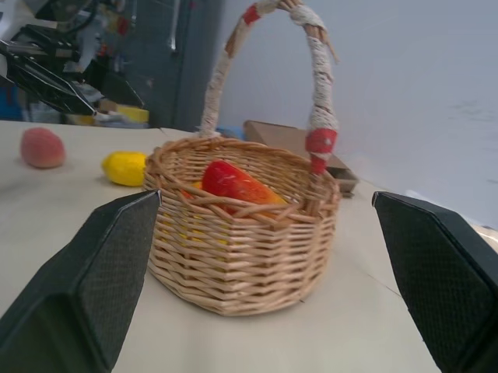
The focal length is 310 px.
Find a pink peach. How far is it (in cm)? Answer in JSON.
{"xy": [42, 148], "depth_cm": 44.3}
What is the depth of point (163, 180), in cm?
26.0
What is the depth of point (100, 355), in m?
0.06
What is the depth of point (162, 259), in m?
0.28
